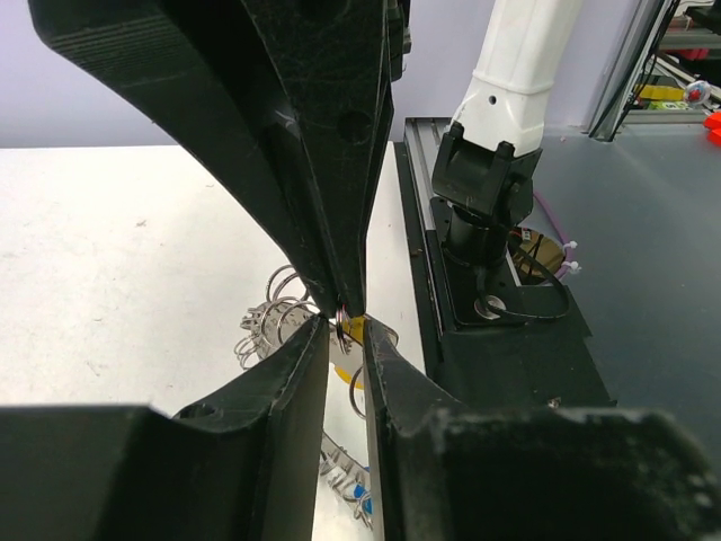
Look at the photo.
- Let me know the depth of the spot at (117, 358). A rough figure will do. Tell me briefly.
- Looks like 400 mm.
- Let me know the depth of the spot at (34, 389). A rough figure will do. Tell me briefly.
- Looks like 379 mm.
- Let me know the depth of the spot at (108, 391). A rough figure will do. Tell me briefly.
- Looks like 377 mm.
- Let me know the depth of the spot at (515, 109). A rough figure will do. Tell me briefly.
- Looks like 334 mm.
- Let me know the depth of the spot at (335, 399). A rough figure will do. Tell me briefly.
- Looks like 372 mm.
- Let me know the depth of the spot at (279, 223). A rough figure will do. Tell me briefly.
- Looks like 122 mm.
